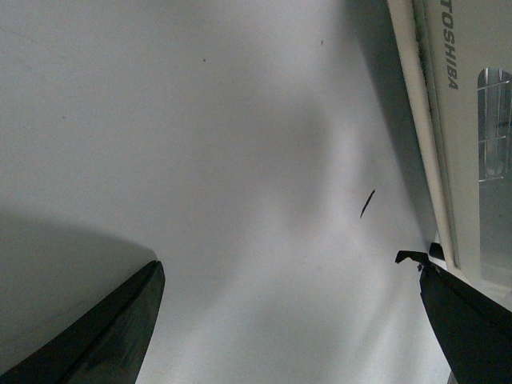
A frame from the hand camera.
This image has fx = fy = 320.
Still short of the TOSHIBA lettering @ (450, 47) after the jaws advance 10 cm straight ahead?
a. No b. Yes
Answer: a. No
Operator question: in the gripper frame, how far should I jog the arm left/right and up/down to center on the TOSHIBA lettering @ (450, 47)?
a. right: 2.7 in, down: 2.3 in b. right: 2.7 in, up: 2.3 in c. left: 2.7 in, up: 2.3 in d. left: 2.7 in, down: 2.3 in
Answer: b. right: 2.7 in, up: 2.3 in
